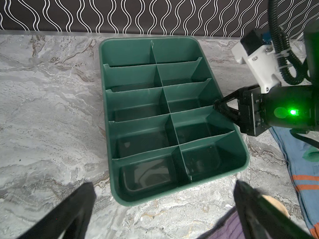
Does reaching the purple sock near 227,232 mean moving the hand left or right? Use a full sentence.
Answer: In the photo, the purple sock near 227,232 is found to the right of the gripper.
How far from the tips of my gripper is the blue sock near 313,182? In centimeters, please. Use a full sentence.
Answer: The gap between the jaw tips and the blue sock near 313,182 is about 44 cm.
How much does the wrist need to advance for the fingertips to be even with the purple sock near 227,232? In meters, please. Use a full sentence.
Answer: Along the gripper's pointing direction, the purple sock near 227,232 lies ahead of the fingertips by 0.08 m.
